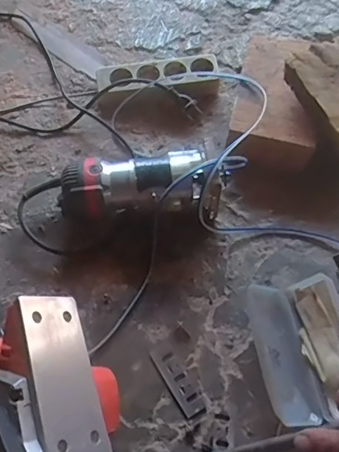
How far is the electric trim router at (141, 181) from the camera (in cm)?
63.7
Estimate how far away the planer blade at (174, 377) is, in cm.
54.7
